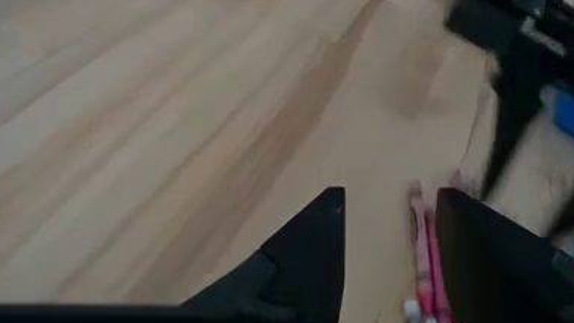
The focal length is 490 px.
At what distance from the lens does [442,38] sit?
471 mm

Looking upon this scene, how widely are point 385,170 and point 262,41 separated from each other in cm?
14.5

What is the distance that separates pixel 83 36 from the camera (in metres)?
0.34

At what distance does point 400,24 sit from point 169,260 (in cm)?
32.1

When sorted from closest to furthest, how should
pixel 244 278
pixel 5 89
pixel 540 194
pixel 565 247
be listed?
1. pixel 244 278
2. pixel 5 89
3. pixel 565 247
4. pixel 540 194

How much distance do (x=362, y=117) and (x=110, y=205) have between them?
0.19m

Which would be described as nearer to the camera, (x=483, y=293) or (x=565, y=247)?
(x=483, y=293)

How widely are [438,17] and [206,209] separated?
343 mm

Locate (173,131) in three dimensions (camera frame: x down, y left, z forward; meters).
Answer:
(-0.019, 0.070, 0.316)

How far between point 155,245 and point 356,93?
19.5 centimetres

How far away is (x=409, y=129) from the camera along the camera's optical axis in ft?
1.23

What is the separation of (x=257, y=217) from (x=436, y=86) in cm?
21.9

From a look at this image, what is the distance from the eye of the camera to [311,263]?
71 millimetres

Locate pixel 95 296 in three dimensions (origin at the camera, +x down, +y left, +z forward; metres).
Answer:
(0.063, 0.089, 0.246)

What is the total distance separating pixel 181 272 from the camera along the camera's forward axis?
0.26 metres

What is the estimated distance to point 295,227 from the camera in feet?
0.28

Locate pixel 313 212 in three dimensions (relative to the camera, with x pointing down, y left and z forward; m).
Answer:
(0.009, -0.005, 0.091)

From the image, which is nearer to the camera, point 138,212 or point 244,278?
point 244,278

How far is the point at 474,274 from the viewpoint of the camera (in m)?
0.08

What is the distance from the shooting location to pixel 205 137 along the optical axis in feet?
1.05

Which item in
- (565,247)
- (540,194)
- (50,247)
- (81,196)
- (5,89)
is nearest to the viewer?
(50,247)

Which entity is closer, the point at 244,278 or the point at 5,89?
the point at 244,278

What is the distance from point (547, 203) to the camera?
36.6 cm
